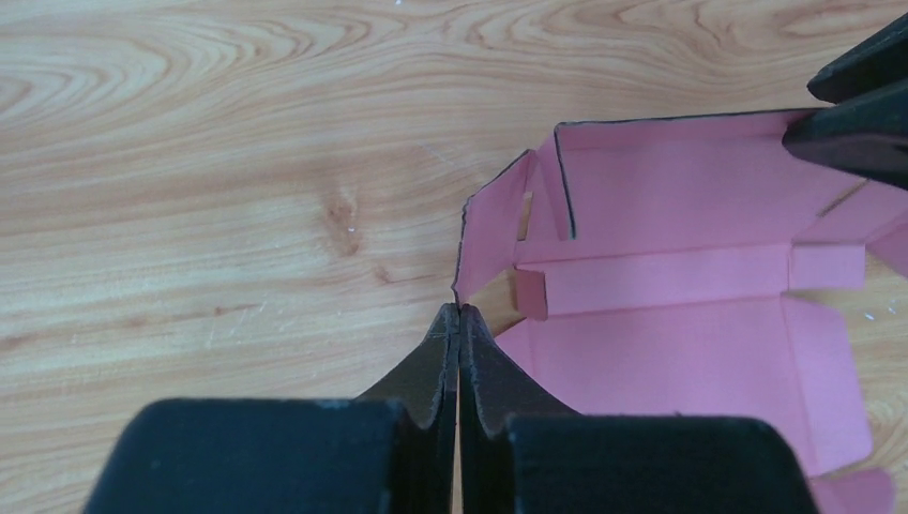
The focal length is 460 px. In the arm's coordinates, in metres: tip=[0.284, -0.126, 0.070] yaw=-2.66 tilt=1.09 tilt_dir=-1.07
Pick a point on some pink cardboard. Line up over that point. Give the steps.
Pink cardboard: at (689, 224)
Spot straight below the gripper: (460, 326)
Gap right in the image ≈ 0.089 m
Gap up in the image ≈ 0.038 m
Image right, in the arm's axes = (cos(yaw), sin(yaw)) = (cos(-2.66), sin(-2.66)) = (-0.886, -0.463)
Image up, in the arm's axes = (-sin(yaw), cos(yaw)) = (0.463, -0.886)
Move = gap right × image right + gap up × image up = 0.089 × (-0.886, -0.463) + 0.038 × (0.463, -0.886) = (-0.061, -0.075) m
New position = tip + move = (0.284, -0.126) + (-0.061, -0.075) = (0.223, -0.201) m
Length of the move = √((-0.061)² + (-0.075)²) = 0.097 m
Lined up before moving (within 0.02 m)? 0.097 ≥ 0.02, so no
